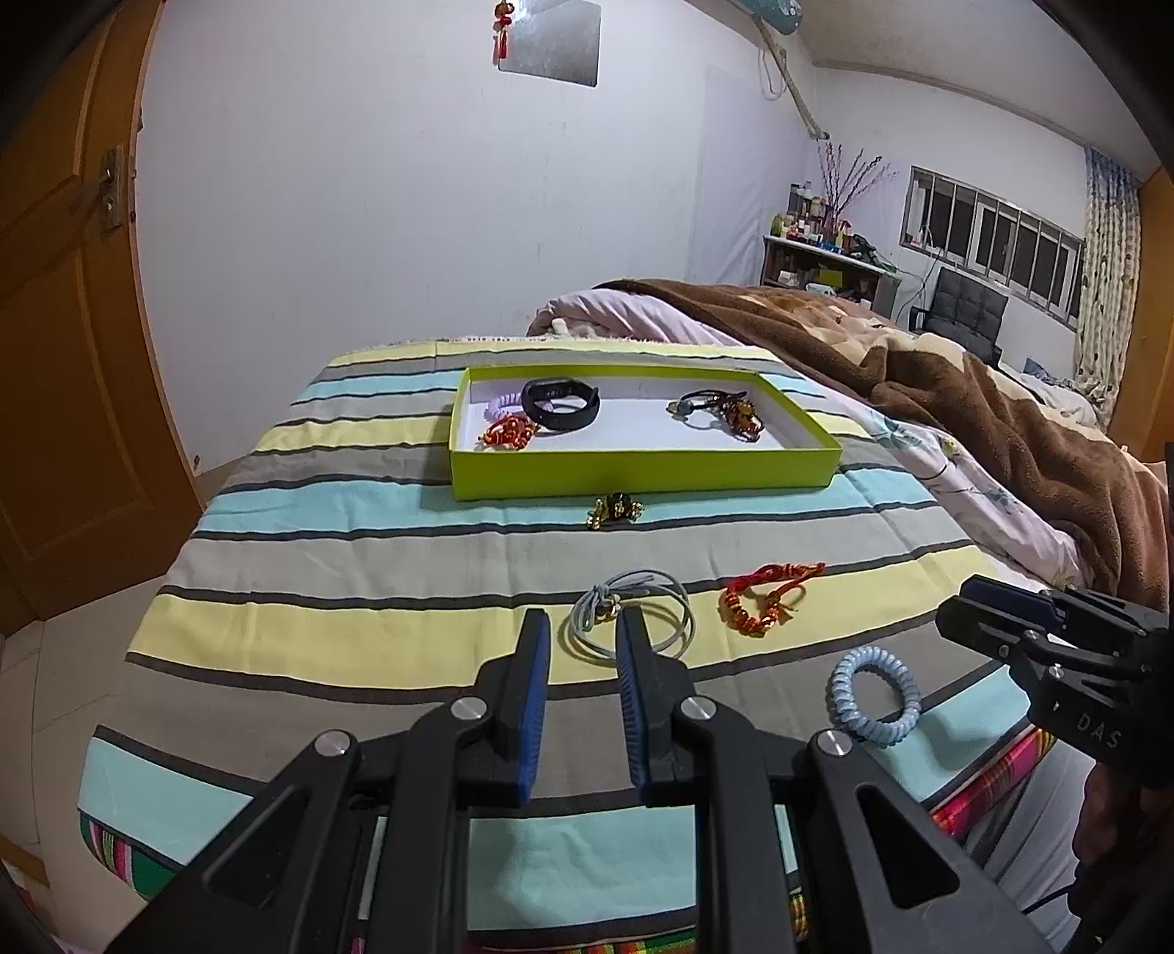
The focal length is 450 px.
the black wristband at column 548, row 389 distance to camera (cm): 36.1
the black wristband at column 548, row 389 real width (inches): 2.4
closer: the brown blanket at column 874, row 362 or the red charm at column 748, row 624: red charm
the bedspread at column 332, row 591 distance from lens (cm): 20.5
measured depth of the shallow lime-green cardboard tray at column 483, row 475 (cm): 26.2
